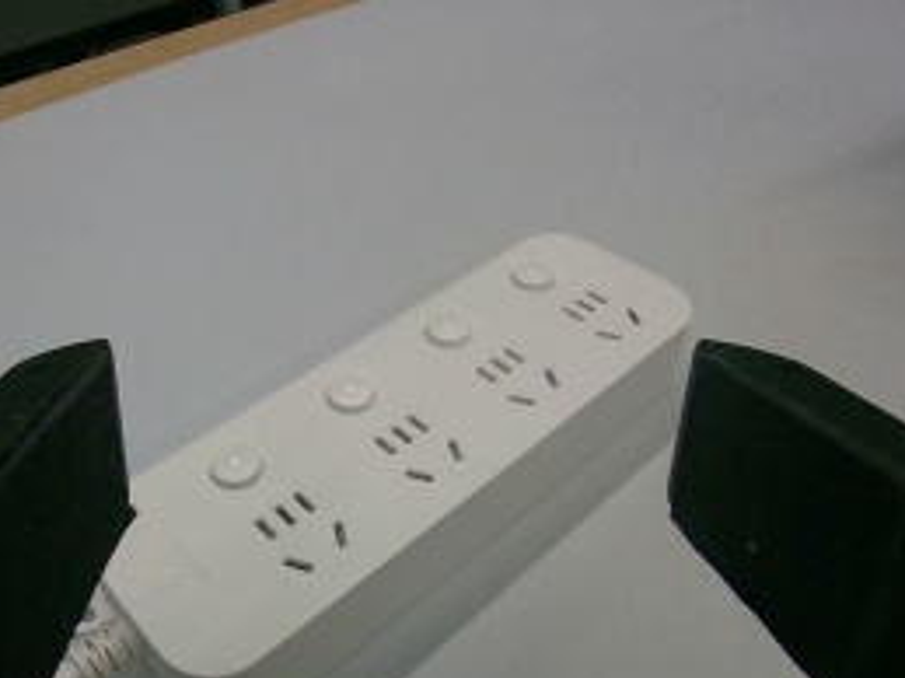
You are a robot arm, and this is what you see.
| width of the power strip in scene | 0.074 meters |
